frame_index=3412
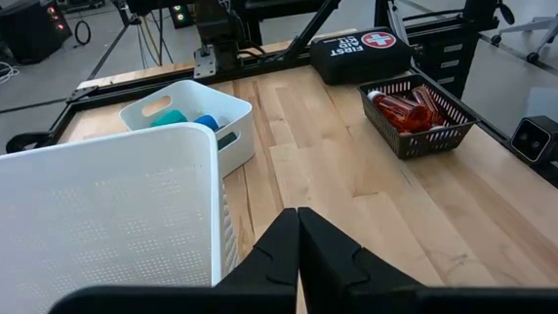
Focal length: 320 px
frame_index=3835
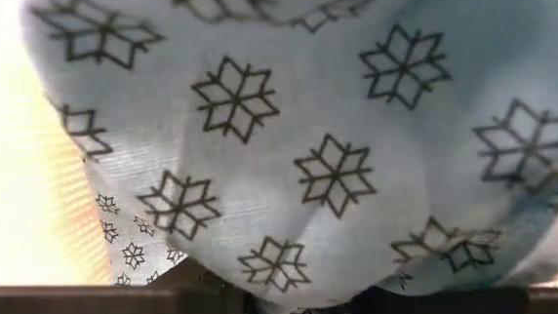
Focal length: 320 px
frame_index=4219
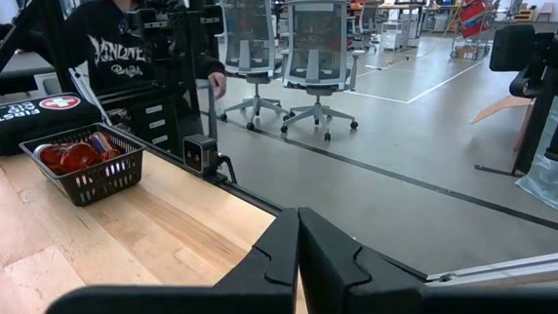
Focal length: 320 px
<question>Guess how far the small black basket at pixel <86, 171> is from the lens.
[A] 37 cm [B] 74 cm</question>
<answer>A</answer>
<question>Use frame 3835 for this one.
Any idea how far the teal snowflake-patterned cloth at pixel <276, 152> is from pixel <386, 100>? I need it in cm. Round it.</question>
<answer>2 cm.</answer>
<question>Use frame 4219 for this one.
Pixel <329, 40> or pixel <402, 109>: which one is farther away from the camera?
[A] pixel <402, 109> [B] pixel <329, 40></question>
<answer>A</answer>
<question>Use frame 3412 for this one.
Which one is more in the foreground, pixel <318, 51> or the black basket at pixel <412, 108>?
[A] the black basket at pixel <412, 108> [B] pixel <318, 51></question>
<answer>A</answer>
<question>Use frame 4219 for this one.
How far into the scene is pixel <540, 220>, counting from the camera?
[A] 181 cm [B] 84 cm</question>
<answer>A</answer>
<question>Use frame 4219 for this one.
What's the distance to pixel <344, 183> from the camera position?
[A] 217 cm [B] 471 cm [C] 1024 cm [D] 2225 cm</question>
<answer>A</answer>
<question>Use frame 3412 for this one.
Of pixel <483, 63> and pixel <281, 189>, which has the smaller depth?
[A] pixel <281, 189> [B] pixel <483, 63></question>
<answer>A</answer>
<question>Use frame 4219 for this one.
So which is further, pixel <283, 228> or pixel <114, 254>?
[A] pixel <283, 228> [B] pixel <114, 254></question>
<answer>B</answer>
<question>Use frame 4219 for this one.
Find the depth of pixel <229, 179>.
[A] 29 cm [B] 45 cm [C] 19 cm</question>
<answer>B</answer>
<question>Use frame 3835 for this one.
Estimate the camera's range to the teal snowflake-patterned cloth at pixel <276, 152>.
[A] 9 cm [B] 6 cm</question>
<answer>B</answer>
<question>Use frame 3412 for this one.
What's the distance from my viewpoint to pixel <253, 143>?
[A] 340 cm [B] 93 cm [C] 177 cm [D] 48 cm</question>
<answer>D</answer>
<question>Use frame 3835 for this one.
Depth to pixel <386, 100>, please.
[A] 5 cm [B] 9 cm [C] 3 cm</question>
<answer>A</answer>
